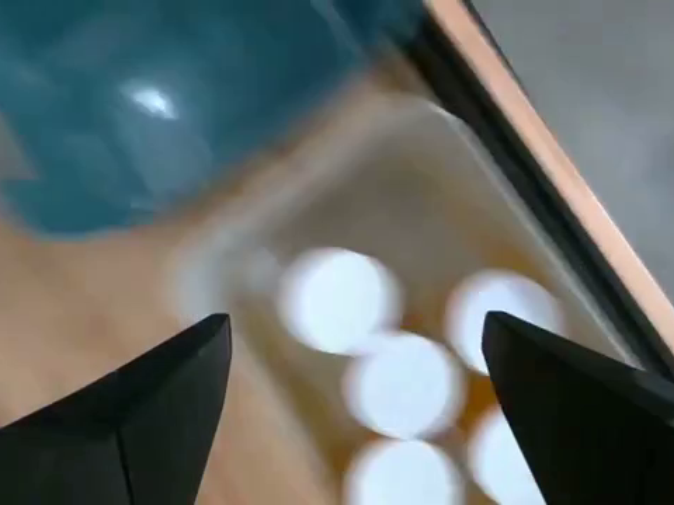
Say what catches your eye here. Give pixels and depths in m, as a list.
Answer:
- beige bin [451,167]: 0.260 m

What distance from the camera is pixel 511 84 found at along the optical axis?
255mm

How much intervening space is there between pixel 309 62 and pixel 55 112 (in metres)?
0.150

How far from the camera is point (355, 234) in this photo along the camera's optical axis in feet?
0.855

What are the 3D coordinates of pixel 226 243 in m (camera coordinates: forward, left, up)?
(0.260, 0.064, 0.005)

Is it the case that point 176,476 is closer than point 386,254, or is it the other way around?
point 176,476

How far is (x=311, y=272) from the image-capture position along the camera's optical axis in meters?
0.193

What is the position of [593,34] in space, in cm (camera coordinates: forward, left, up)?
(111.3, -61.7, 52.7)

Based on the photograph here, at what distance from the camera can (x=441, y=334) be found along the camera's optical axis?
25.6 cm

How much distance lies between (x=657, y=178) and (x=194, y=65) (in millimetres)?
1201

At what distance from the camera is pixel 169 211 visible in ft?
0.853

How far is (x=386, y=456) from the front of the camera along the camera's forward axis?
201 millimetres

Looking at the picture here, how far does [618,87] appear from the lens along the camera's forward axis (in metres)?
1.114

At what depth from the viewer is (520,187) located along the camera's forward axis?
0.842 feet

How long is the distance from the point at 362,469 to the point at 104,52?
10.38 inches

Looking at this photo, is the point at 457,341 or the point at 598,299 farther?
the point at 598,299

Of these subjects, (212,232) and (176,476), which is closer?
(176,476)
